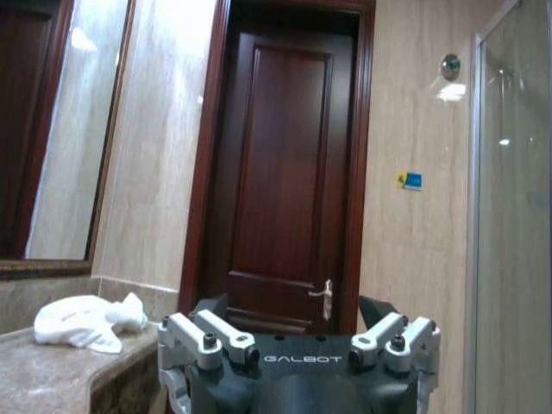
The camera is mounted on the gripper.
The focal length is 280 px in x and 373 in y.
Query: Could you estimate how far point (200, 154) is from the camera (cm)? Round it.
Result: 136
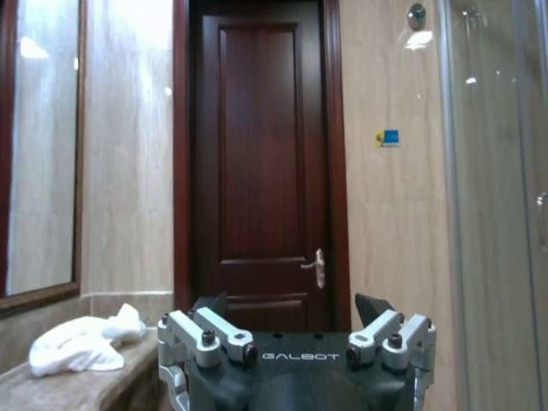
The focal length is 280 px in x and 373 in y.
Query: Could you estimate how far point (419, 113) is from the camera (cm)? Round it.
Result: 140
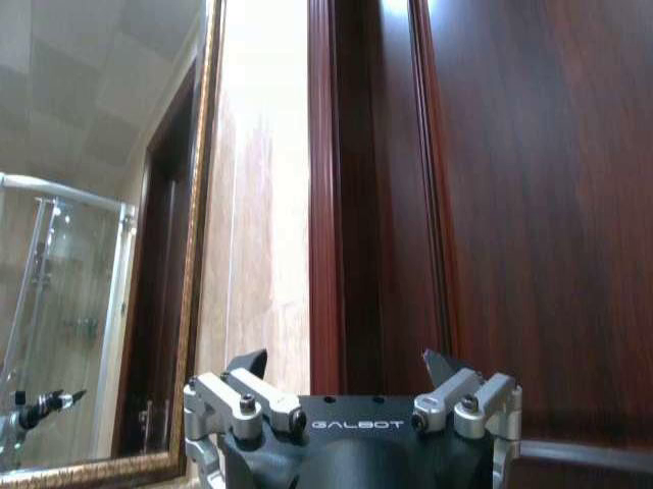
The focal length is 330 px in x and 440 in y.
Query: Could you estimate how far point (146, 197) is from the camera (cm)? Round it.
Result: 181
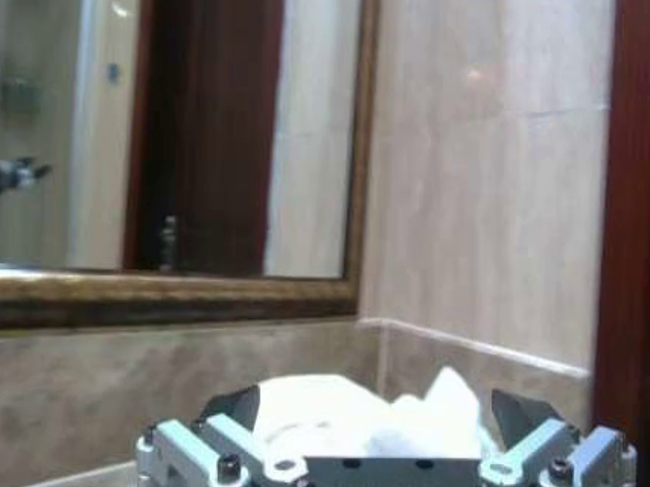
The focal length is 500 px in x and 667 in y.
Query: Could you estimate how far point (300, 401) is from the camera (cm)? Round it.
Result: 59
